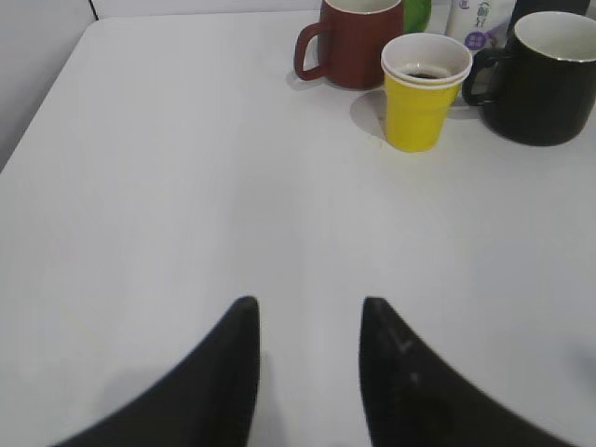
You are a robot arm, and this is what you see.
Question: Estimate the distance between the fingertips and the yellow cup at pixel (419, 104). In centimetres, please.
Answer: ~29.4 centimetres.

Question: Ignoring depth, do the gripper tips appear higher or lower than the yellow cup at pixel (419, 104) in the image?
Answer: Lower.

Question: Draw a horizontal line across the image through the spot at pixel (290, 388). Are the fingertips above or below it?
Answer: Above.

